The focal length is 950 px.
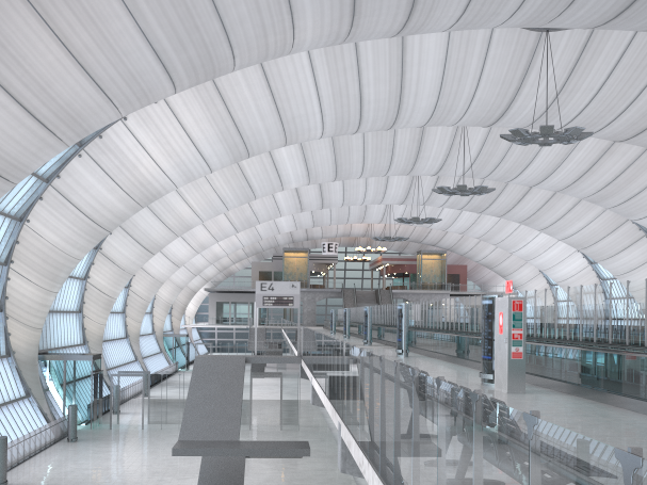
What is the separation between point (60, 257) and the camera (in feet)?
155

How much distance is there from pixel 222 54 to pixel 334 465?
60.5 ft

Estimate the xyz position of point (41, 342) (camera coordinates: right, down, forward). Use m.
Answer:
(-15.98, 5.68, 53.34)

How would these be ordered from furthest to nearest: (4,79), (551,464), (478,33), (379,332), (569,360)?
(379,332) → (478,33) → (4,79) → (569,360) → (551,464)

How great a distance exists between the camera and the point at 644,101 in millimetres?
46994

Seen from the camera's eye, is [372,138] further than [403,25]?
Yes

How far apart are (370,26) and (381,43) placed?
10963 millimetres

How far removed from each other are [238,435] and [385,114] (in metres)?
25.8

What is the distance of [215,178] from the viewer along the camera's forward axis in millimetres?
63146

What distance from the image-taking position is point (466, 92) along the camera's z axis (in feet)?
154

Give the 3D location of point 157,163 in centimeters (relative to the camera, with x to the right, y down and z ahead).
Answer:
(-804, -379, 4612)

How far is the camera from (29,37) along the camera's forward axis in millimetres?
26272

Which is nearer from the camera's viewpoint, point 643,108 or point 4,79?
point 4,79

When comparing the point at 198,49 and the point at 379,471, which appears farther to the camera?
the point at 198,49

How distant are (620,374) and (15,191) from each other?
31.7 m

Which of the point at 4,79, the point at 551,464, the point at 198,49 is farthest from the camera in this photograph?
the point at 198,49

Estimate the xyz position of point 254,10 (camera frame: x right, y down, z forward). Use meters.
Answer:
(-2.06, -6.91, 28.70)

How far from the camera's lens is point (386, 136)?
2480 inches

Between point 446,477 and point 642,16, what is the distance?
31488mm

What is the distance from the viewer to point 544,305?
2505 centimetres

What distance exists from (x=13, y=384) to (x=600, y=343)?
33.7 m

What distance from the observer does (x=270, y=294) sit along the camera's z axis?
33022 millimetres

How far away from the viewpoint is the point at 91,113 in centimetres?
3032
